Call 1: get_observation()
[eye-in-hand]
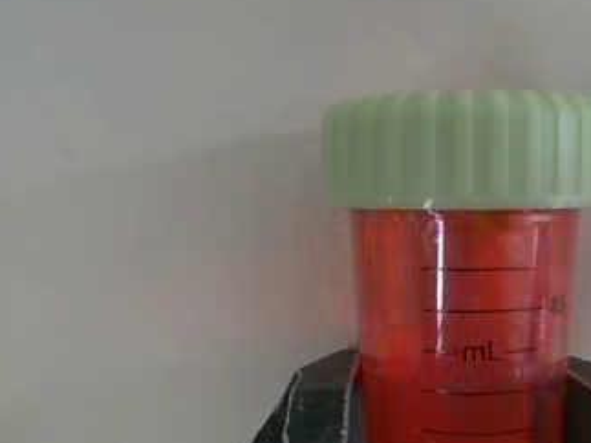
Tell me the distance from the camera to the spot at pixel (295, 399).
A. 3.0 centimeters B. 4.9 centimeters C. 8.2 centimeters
C. 8.2 centimeters
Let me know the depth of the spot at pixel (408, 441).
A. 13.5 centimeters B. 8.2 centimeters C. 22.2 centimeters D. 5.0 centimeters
B. 8.2 centimeters
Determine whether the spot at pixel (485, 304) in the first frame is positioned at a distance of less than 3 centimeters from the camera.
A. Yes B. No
B. No
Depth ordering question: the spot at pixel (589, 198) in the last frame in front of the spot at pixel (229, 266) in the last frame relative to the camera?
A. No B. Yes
B. Yes
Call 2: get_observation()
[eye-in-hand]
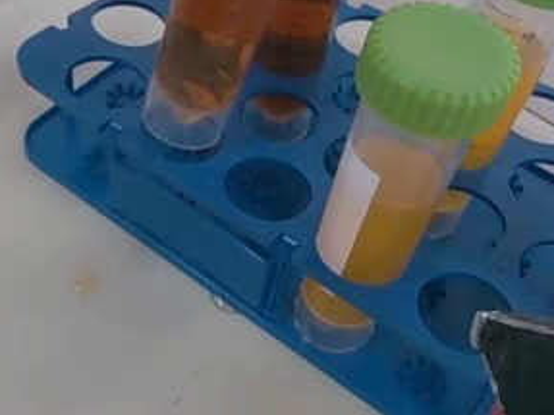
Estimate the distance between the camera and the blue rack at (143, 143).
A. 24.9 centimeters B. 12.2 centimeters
A. 24.9 centimeters
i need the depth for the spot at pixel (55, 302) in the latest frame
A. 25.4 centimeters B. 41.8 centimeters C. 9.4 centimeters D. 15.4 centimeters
A. 25.4 centimeters
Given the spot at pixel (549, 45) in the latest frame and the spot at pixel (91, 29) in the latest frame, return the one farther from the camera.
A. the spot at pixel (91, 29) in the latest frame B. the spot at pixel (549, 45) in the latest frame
A. the spot at pixel (91, 29) in the latest frame
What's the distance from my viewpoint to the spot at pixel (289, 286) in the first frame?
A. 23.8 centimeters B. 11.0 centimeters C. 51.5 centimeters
B. 11.0 centimeters
